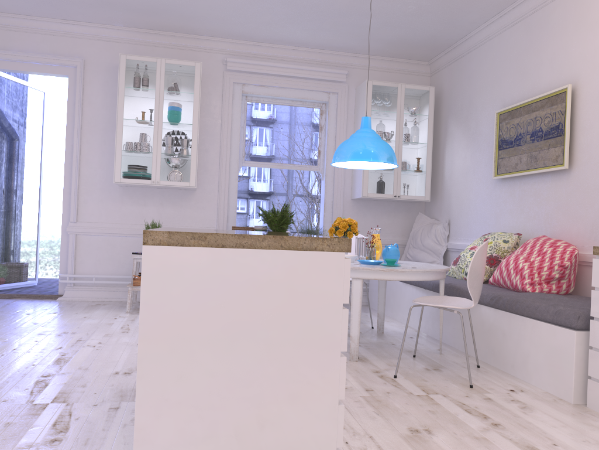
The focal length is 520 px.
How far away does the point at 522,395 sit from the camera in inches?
113

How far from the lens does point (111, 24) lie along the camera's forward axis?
18.0 ft

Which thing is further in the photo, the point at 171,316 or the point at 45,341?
the point at 45,341

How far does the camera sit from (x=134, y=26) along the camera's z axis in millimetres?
5514

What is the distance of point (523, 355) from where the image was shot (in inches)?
125

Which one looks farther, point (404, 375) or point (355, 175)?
point (355, 175)

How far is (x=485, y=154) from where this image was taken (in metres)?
5.06

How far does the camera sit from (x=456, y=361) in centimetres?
356

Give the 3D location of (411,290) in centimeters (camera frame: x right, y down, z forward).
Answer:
(104, 61, 482)

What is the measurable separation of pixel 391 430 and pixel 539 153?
284cm

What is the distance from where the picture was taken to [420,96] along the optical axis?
19.3 ft

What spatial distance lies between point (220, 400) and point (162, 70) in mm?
4424

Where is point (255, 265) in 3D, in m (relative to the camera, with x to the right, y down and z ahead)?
(-0.14, 0.13, 1.63)

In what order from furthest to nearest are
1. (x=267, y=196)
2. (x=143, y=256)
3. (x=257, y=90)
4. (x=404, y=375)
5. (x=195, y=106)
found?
1. (x=267, y=196)
2. (x=257, y=90)
3. (x=195, y=106)
4. (x=404, y=375)
5. (x=143, y=256)

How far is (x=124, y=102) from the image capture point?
5238 millimetres

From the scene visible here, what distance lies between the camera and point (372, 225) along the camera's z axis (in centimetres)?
619

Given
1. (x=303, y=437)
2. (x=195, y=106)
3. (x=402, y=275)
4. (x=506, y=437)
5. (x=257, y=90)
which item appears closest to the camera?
(x=303, y=437)

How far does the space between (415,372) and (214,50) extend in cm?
419

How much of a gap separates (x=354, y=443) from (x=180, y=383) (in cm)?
90

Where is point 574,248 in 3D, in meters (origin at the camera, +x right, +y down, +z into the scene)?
(1.92, 0.16, 3.62)

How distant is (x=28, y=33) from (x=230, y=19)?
2.14m

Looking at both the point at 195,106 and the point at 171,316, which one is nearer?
the point at 171,316

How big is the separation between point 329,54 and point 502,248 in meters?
3.10
